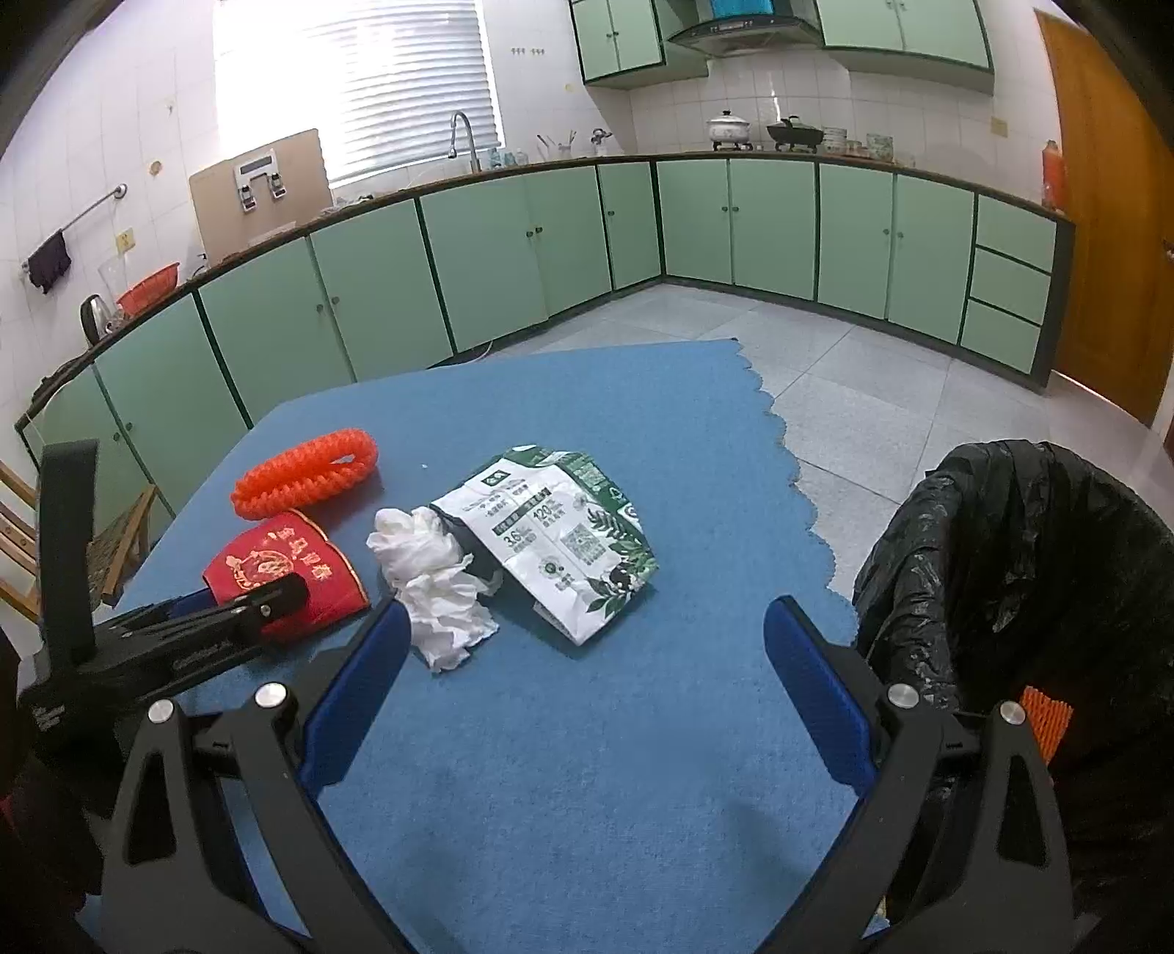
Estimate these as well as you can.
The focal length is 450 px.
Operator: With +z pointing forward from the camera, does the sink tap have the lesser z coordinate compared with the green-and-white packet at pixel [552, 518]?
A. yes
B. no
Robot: B
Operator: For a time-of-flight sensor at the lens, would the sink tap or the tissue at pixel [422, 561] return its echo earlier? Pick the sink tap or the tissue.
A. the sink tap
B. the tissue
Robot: B
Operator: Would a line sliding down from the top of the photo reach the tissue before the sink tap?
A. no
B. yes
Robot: A
